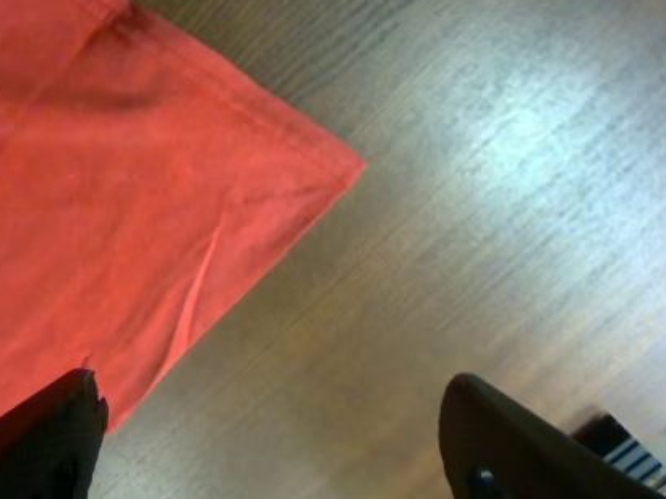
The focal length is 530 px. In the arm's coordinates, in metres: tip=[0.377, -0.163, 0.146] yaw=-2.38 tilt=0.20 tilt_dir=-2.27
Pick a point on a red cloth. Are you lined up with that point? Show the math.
Red cloth: at (41, 183)
Where the gripper would land: (201, 151)
Offset right in the picture: about -0.069 m
Offset up in the picture: about -0.010 m
Picture right, in the arm's axes = (cos(yaw), sin(yaw)) = (cos(-2.38), sin(-2.38)) = (-0.724, -0.690)
Picture up, in the arm's axes = (-sin(yaw), cos(yaw)) = (0.690, -0.724)
Move = offset right * picture right + offset up * picture up = -0.069 * (-0.724, -0.690) + (-0.010) * (0.690, -0.724) = (0.043, 0.055) m
Target = tip + move = (0.377, -0.163) + (0.043, 0.055) = (0.420, -0.108) m
Distance to move = sqrt(0.043^2 + 0.055^2) = 0.070 m
Lined up (within 0.02 m)? 0.070 >= 0.02, so no
